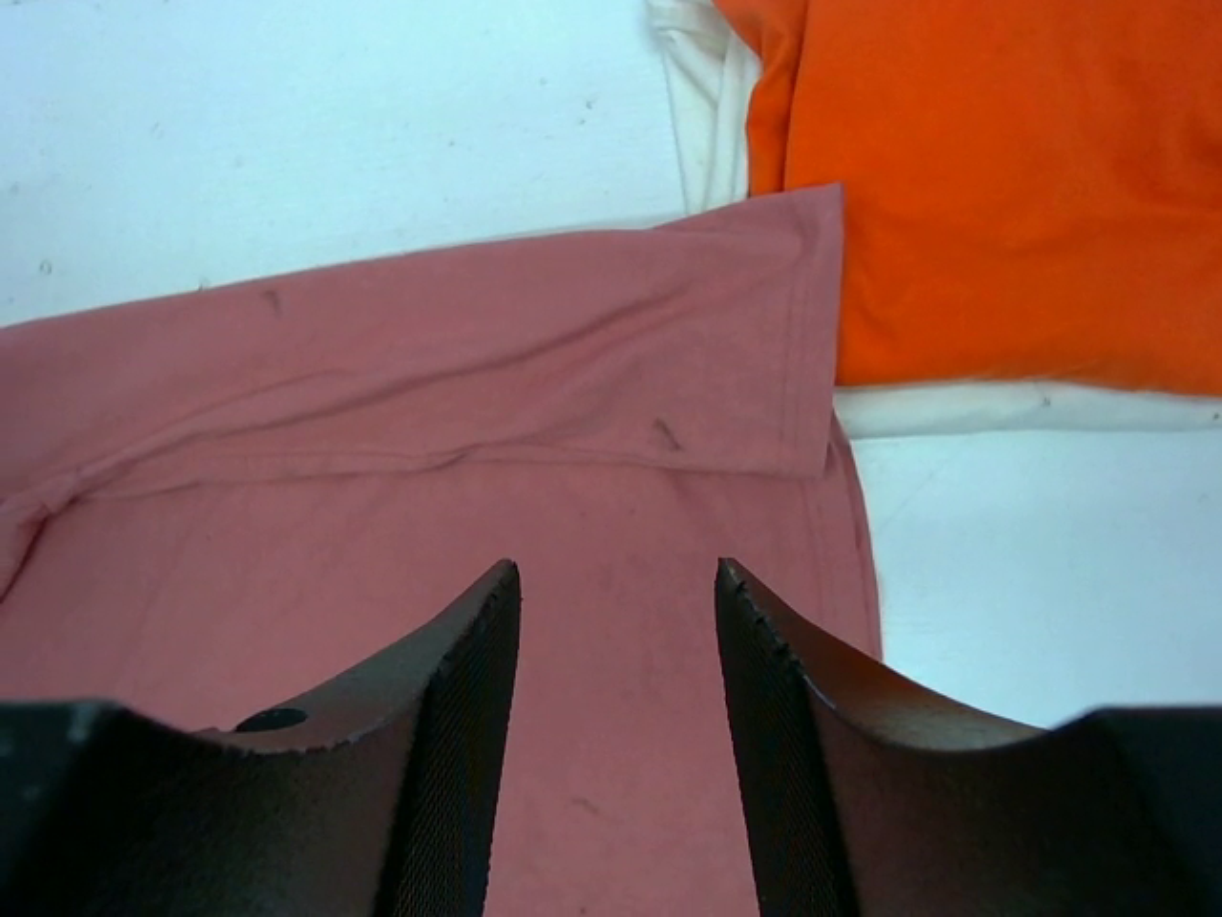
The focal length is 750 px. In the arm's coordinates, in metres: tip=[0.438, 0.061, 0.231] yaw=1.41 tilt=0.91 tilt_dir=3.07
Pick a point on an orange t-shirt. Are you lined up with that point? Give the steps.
Orange t-shirt: at (1024, 148)
Spot straight below the gripper: (674, 520)
Offset right in the image ≈ 0.145 m
Offset up in the image ≈ 0.153 m
Image right, in the arm's axes = (cos(yaw), sin(yaw)) = (cos(1.41), sin(1.41)) = (0.160, 0.987)
Image up, in the arm's axes = (-sin(yaw), cos(yaw)) = (-0.987, 0.160)
Move = offset right × image right + offset up × image up = 0.145 × (0.160, 0.987) + 0.153 × (-0.987, 0.160) = (-0.128, 0.168) m
New position = tip + move = (0.438, 0.061) + (-0.128, 0.168) = (0.310, 0.229) m
Distance to move = √((-0.128)² + 0.168²) = 0.211 m
Lined up (within 0.02 m)? 0.211 ≥ 0.02, so no
